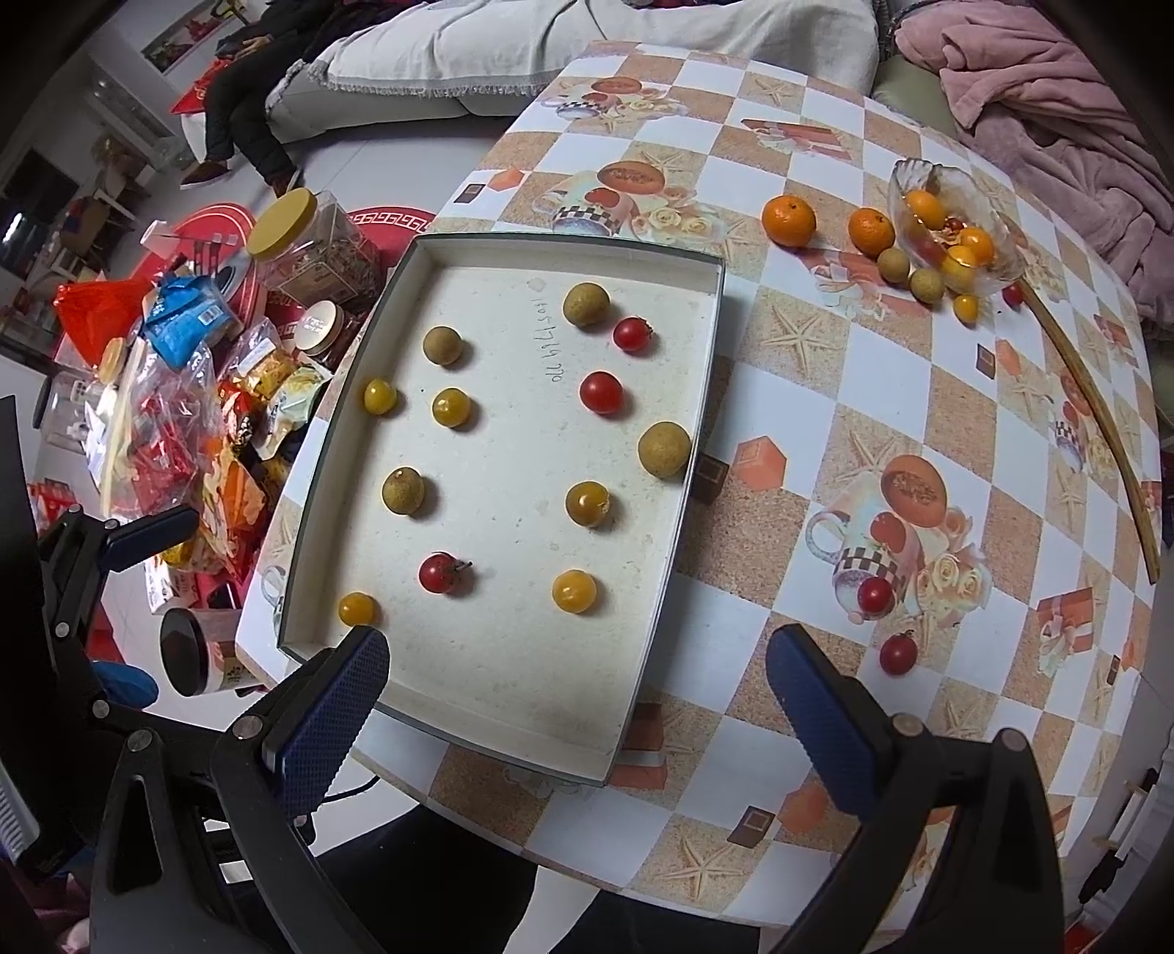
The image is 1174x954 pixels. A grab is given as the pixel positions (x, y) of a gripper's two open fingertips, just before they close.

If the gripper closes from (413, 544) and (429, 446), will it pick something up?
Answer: Yes

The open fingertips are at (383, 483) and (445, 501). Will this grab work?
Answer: Yes

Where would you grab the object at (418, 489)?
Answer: [[408, 539], [412, 450]]

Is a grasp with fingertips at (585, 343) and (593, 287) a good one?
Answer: Yes

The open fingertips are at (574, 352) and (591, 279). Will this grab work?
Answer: Yes

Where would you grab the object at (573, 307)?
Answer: [[564, 334], [614, 299]]

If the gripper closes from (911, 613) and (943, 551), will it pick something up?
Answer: No

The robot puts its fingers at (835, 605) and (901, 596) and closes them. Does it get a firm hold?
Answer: Yes

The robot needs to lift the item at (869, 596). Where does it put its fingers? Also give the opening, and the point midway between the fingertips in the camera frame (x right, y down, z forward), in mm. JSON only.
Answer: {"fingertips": [[866, 631], [872, 558]], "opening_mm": 41, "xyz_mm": [161, 51, 206]}

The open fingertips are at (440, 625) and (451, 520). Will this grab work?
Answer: Yes

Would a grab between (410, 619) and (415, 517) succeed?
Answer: No

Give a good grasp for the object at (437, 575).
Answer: [[445, 610], [449, 535]]

